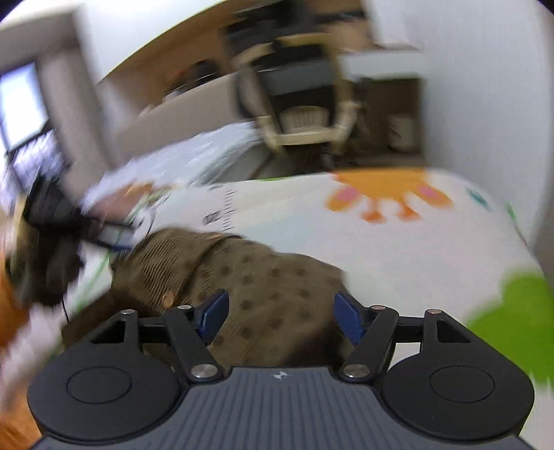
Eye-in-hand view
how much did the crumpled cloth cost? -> i can't tell its price from the photo.
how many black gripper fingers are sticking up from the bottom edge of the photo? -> two
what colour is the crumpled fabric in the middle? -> dark brown
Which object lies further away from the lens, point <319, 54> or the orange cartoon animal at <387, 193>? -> point <319, 54>
